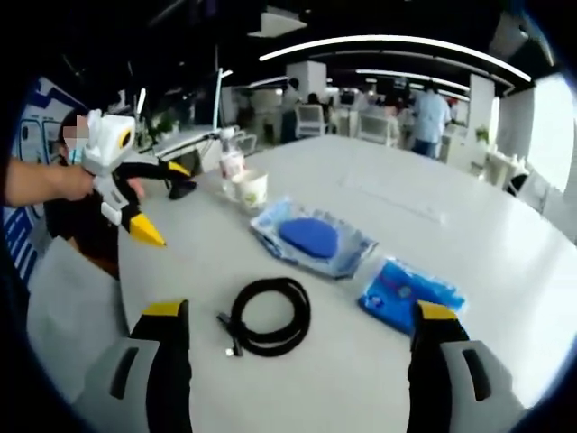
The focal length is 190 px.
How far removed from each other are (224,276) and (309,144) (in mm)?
777

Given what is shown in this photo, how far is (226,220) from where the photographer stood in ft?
1.28

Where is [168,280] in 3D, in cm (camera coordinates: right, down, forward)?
(-21.7, 10.2, 25.6)

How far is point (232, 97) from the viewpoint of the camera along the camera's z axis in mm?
3724

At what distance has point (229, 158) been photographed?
0.39 meters

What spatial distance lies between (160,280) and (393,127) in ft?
8.90

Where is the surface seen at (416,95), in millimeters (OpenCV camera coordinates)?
(1579, -1641, 1754)

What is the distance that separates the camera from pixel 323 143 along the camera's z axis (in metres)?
0.89

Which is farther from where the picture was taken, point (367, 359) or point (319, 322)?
point (319, 322)

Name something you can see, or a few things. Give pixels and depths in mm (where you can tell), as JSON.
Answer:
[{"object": "pouch", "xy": [311, 238], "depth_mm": 314}, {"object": "blue packet", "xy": [407, 293], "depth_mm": 207}, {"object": "cable", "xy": [269, 316]}]

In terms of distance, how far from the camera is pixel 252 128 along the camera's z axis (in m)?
4.19

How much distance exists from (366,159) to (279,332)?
2.231ft

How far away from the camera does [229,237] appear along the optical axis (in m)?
0.34

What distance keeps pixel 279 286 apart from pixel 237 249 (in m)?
0.11

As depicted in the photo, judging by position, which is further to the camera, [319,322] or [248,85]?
[248,85]

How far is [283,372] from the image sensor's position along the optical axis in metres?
0.16

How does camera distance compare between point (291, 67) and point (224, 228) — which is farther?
point (291, 67)

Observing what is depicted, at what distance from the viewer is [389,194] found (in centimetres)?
45.2
